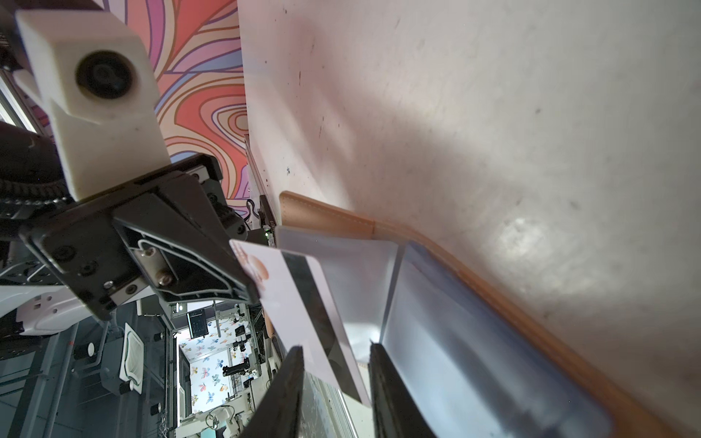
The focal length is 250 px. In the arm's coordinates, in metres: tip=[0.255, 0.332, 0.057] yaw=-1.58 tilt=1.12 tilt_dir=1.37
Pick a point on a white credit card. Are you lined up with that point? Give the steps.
White credit card: pixel (288, 274)
Going straight down, the gripper lands at: (419, 326)
Offset right in the image ≈ -0.021 m
Offset up in the image ≈ 0.027 m
Image right, in the arm's axes = (cos(yaw), sin(yaw)) = (cos(-1.58), sin(-1.58)) = (-0.009, -1.000)
Image up, in the arm's axes = (-sin(yaw), cos(yaw)) = (1.000, -0.009)
Move = offset right * image right + offset up * image up = -0.021 * (-0.009, -1.000) + 0.027 * (1.000, -0.009) = (0.027, 0.021) m
Goal = tip + move = (0.255, 0.332) + (0.027, 0.021) = (0.282, 0.353) m
Distance to move = sqrt(0.027^2 + 0.021^2) = 0.034 m
Lined up (within 0.02 m)? 0.034 >= 0.02, so no
